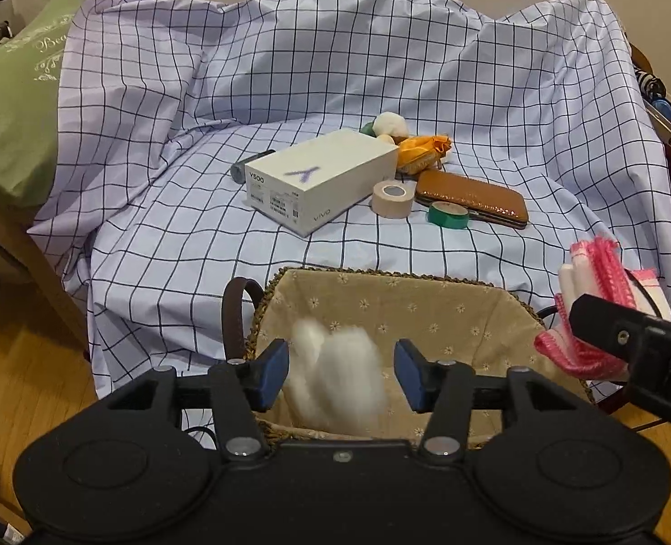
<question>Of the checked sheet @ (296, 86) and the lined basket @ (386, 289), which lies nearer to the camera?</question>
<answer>lined basket</answer>
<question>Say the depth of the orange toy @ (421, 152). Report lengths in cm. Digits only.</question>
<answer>41.4</answer>
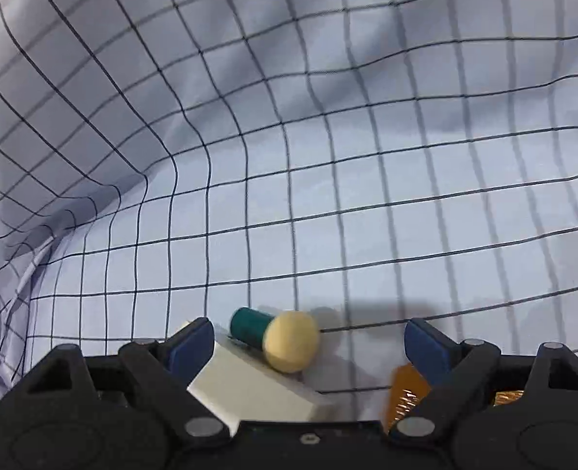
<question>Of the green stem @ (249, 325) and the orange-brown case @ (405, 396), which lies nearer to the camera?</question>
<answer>orange-brown case</answer>
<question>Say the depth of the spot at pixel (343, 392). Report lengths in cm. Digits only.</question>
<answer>21.9</answer>
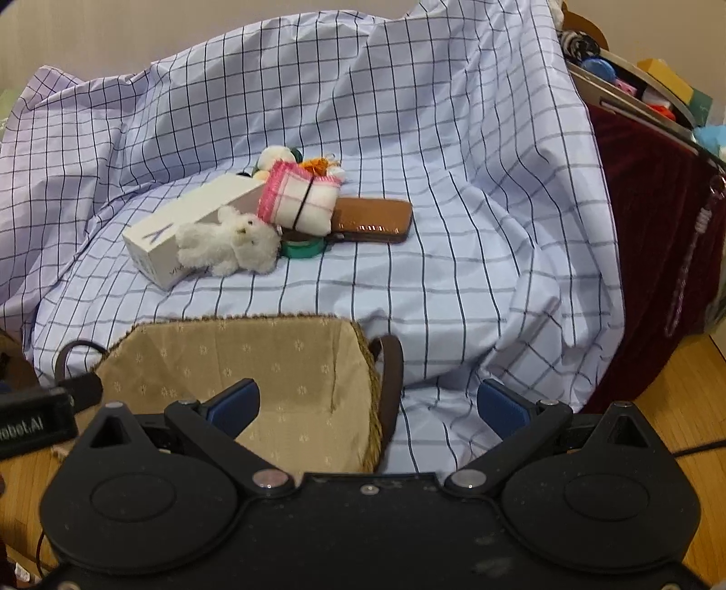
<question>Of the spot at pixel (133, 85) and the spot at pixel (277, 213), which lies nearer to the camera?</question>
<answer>spot at pixel (277, 213)</answer>
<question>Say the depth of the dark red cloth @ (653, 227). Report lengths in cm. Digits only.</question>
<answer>22.6</answer>
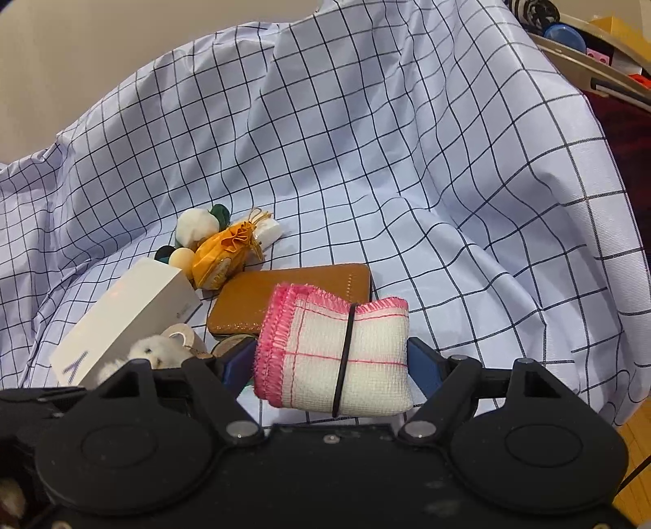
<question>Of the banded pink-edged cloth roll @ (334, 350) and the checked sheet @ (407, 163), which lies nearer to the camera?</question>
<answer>banded pink-edged cloth roll</answer>
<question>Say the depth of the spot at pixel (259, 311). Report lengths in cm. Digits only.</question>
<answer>27.4</answer>
